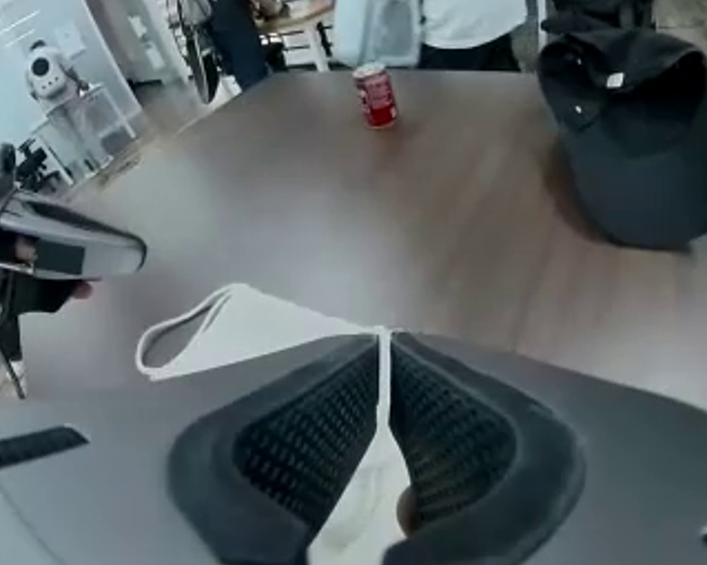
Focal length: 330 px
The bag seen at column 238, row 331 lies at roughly 300 millimetres from the camera.
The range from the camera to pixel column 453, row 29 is 650 millimetres.
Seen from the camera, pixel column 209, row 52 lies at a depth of 1636 millimetres.
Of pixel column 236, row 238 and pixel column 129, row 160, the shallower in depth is pixel column 236, row 238.
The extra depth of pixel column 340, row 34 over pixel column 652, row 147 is 518 millimetres.
